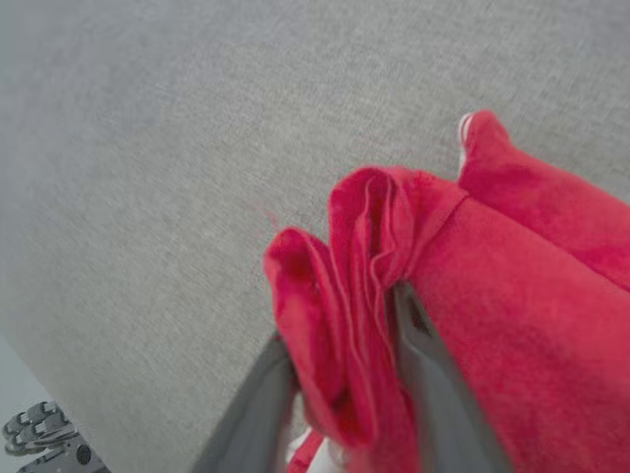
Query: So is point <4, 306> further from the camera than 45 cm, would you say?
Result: nope
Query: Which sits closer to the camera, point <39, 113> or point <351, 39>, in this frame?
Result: point <351, 39>
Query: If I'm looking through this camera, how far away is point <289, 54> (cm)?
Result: approximately 16.4 cm
